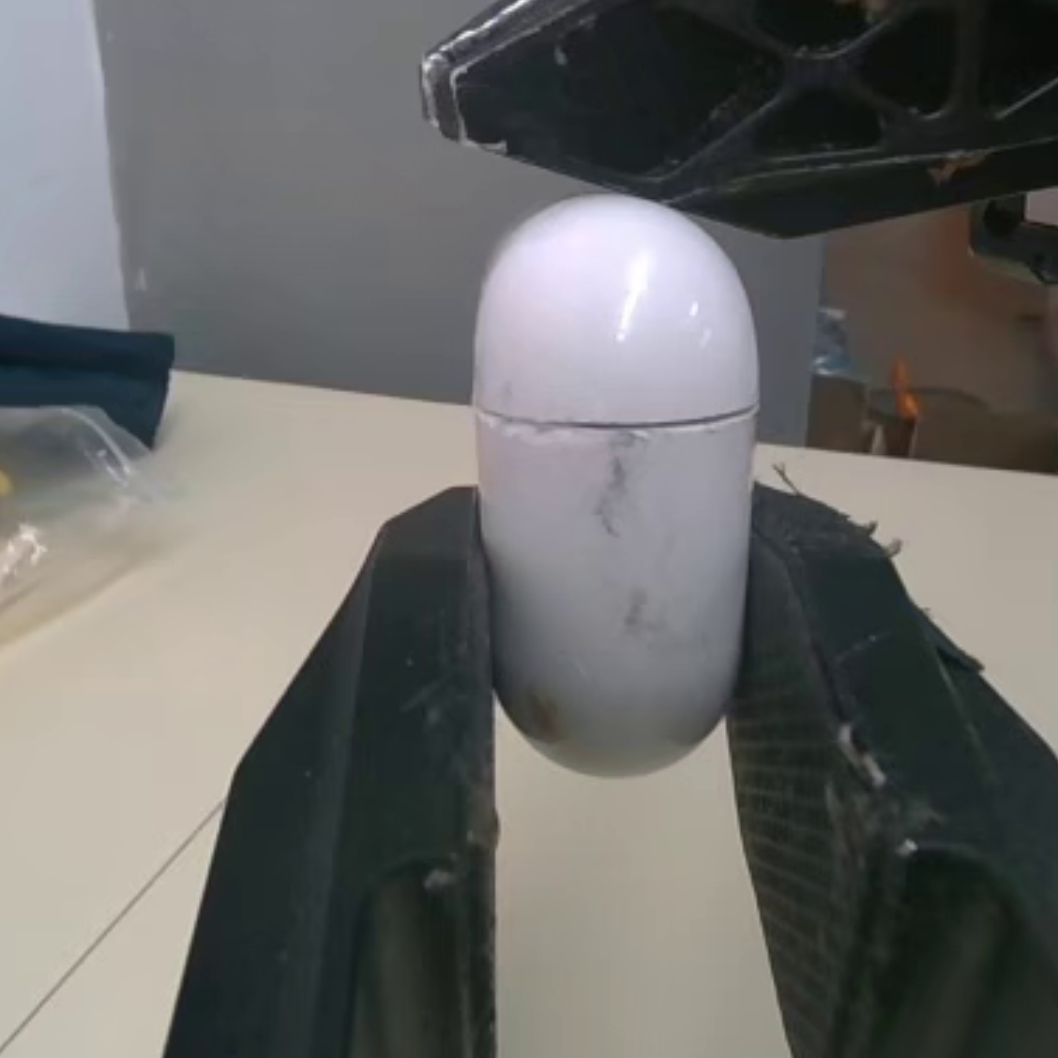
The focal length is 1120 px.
the white pill-shaped earbud case seen at (612, 468) max extent:
4.3 centimeters
true width of the white pill-shaped earbud case seen at (612, 468):
2.0 centimeters
